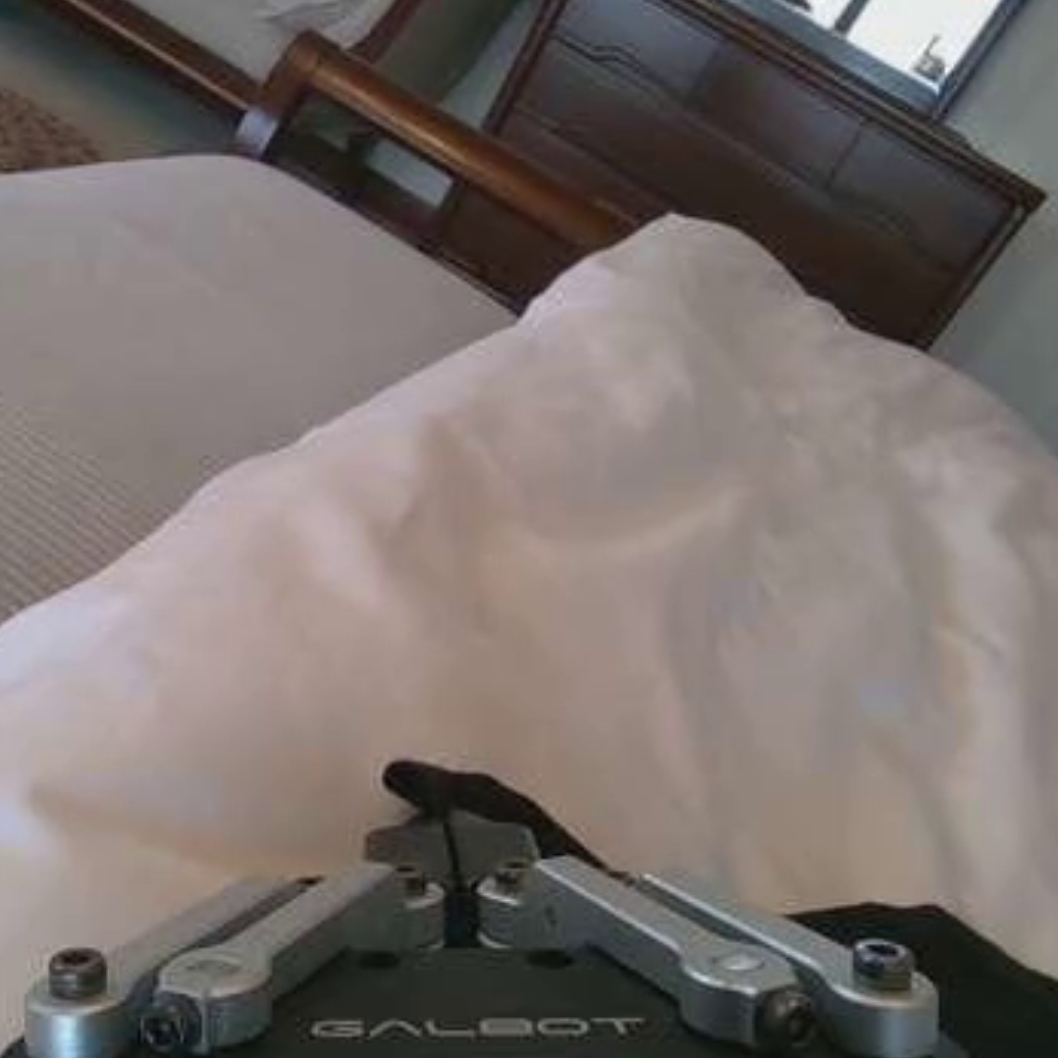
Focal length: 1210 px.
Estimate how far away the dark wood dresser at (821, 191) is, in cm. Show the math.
Real size: about 114.7 cm
Endpoints: (533, 29), (977, 280)
Size in pixels = sqrt((977 - 533)^2 + (280 - 29)^2) = 510 px
Depth = focal length * real size / size in pixels = 1210 * 114.7 / 510 = 272.1 cm
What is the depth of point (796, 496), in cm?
61.8
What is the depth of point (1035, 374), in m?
3.104
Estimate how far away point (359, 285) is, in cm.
118.6
